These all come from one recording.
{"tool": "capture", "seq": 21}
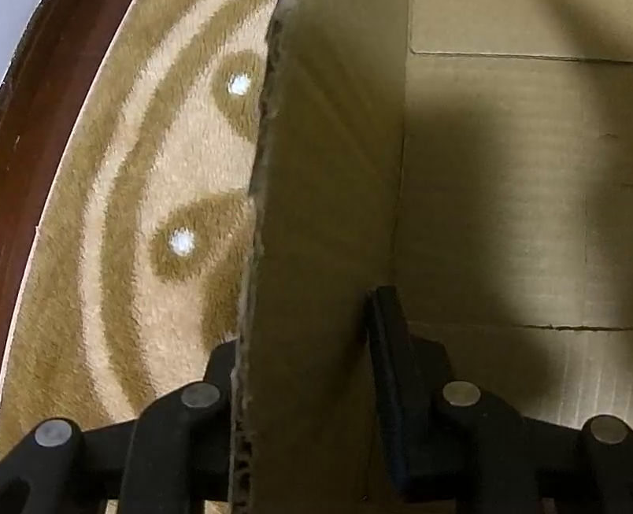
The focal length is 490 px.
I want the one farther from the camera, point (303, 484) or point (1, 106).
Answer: Point (1, 106)
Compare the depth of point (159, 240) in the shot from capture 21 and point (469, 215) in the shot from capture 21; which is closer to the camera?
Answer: Point (469, 215) in the shot from capture 21
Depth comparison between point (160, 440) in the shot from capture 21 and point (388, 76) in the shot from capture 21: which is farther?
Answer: Point (388, 76) in the shot from capture 21
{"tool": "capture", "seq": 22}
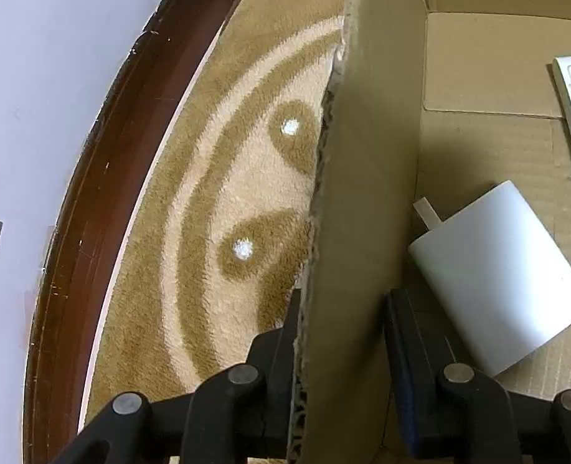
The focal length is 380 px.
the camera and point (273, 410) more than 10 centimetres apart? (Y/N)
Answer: N
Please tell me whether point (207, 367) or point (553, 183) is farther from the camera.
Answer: Point (207, 367)
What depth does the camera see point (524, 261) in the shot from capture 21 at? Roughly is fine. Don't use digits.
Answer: Fifteen centimetres
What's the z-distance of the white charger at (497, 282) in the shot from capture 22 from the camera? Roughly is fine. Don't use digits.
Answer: Twelve centimetres
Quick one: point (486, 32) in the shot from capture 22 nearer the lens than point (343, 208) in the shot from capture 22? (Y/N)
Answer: N
